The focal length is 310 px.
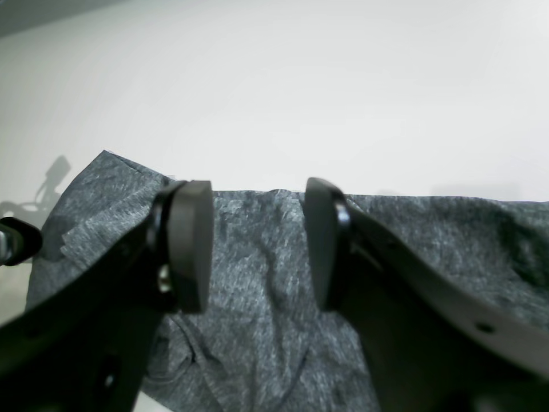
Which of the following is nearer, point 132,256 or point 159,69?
point 132,256

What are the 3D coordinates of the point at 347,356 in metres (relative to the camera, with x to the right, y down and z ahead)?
(0.044, 0.092, 0.193)

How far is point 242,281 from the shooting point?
0.219 meters

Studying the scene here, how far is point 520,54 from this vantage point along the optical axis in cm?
22.9

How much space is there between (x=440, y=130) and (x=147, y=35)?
33.2 cm

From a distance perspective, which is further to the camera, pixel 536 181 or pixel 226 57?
pixel 226 57

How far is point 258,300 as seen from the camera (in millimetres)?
212

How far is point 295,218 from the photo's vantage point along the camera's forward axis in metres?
0.214

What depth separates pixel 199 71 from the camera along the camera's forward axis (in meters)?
0.315

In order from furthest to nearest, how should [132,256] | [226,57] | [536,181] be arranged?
[226,57] > [536,181] > [132,256]

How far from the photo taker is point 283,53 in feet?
0.947

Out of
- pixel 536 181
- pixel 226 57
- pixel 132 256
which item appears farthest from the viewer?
pixel 226 57

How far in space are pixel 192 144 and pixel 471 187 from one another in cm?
22.4

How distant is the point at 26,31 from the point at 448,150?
0.604 metres

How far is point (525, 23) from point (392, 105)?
0.106m

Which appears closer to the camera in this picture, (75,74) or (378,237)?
(378,237)

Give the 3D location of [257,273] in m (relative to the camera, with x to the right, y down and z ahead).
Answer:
(-0.012, 0.047, 0.217)

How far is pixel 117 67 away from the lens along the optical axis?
1.184 ft

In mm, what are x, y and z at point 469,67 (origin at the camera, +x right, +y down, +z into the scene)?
(142, -101, 236)

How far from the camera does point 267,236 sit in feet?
0.720

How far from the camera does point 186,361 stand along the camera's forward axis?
0.226m

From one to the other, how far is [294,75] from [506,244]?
0.201 m

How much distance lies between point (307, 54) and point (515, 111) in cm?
16.3
